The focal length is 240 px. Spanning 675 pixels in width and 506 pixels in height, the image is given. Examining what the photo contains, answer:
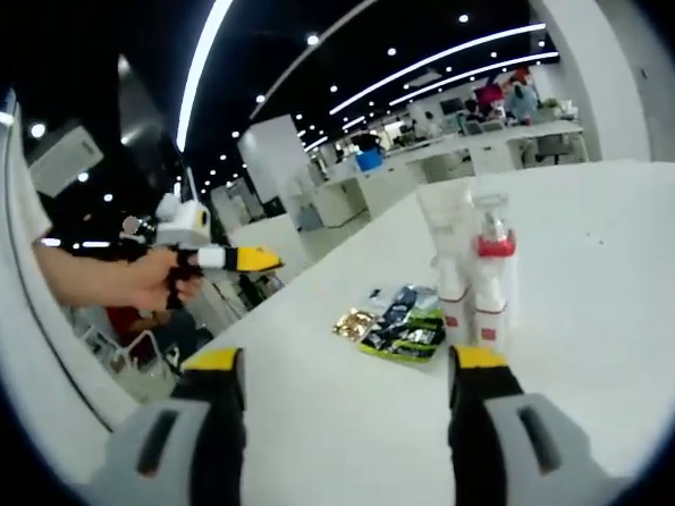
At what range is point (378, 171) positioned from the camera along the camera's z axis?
2.796m

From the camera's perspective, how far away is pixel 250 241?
208.4 centimetres

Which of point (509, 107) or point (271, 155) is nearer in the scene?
point (509, 107)

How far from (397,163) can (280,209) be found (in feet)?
8.758

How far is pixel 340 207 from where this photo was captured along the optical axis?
3.898 meters

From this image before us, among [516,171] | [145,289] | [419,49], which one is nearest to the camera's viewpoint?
[145,289]

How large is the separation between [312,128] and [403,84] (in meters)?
2.529

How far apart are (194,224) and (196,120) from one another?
13.605ft

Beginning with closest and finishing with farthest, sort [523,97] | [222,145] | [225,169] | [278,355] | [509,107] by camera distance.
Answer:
[278,355] < [523,97] < [509,107] < [222,145] < [225,169]

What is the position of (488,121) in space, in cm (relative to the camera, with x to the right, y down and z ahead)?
(208.3, -181.1, 243.5)

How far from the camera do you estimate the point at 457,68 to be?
12.939 feet

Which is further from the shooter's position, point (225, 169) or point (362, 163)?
point (225, 169)

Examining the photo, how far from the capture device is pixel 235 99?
10.023 feet

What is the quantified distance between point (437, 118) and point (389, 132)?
1228 millimetres

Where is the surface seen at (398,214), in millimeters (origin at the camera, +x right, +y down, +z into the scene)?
(213, -132, 801)

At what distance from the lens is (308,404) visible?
0.847 feet

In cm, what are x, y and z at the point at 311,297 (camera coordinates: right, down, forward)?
(-5.9, 10.1, 52.5)

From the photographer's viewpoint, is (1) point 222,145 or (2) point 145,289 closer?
(2) point 145,289

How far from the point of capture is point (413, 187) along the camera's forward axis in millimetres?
2592

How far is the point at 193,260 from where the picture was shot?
262mm

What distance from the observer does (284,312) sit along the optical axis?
514mm

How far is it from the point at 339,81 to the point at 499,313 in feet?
16.752

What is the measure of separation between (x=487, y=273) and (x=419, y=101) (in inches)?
233.91
